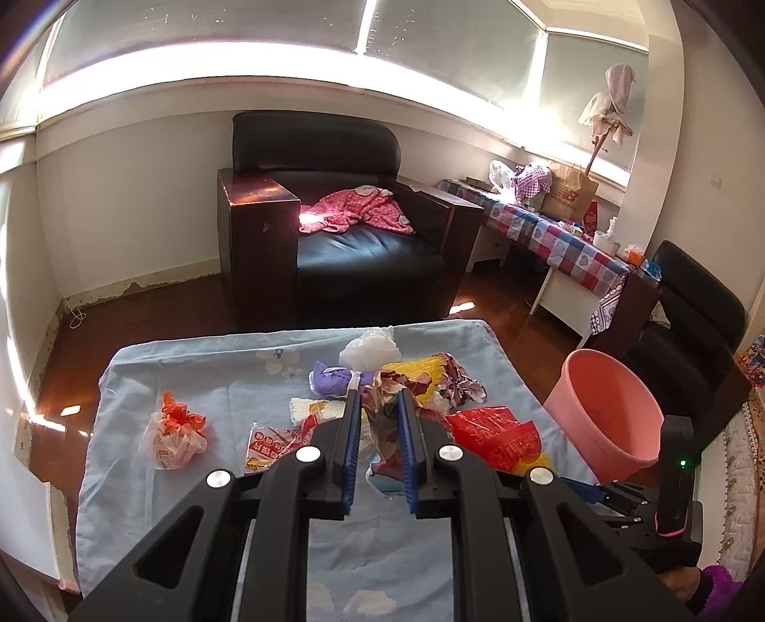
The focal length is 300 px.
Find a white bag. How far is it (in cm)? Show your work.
Position in the image: (376, 348)
Edges: (339, 360), (395, 342)
Apparent span = sqrt((395 - 339)^2 + (360 - 342)^2) = 59 px
Real span: about 6.2 cm
Distance = focal length * real span / apparent span = 300 * 6.2 / 59 = 31.5 cm
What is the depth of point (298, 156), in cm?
101.2
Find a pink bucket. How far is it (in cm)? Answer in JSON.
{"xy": [601, 405], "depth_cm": 40.4}
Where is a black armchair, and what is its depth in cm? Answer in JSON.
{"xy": [365, 275], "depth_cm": 87.5}
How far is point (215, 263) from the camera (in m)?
1.25
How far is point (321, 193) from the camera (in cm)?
109.3
